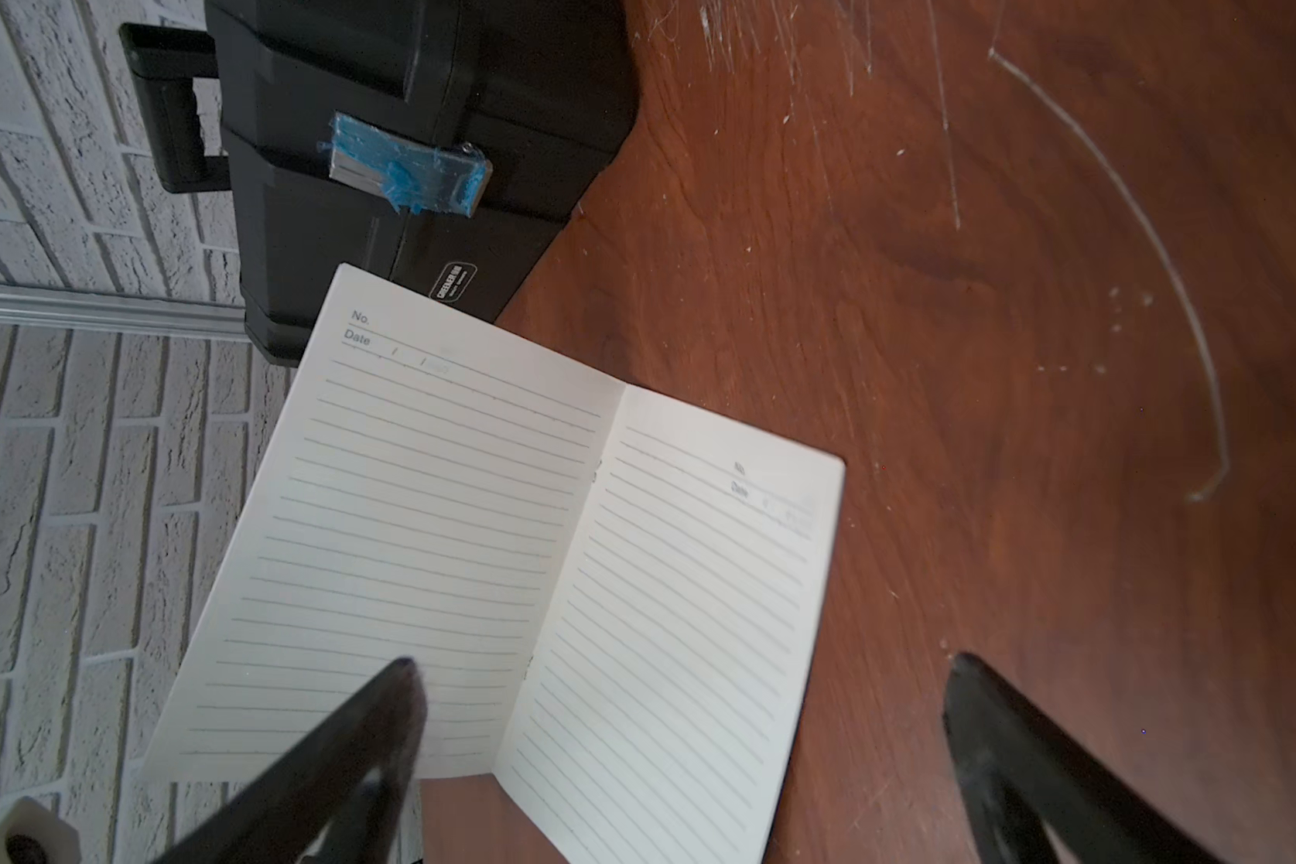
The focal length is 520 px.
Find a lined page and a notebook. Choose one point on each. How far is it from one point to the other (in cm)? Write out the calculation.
Lined page: at (643, 756), depth ~ 23.9 cm
Notebook: at (504, 517), depth ~ 26.9 cm
Gap in the image plane ~ 12.1 cm
Depth gap = 26.9 - 23.9 = 3.0 cm
Straight-line distance = sqrt(gap in the image plane**2 + depth gap**2) = sqrt(12.1**2 + 3.0**2) = 12.5 cm
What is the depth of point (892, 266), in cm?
16.4
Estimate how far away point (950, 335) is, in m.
0.148
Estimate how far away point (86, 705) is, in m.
0.587
